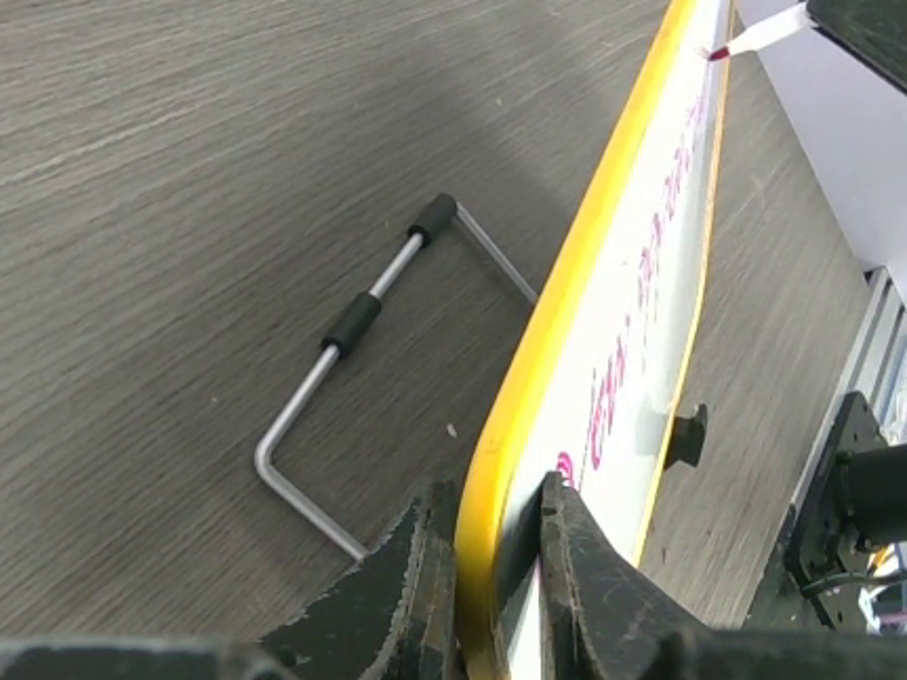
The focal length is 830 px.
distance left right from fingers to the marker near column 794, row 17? right: 97 mm
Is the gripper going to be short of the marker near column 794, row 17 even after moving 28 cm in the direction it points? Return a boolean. false
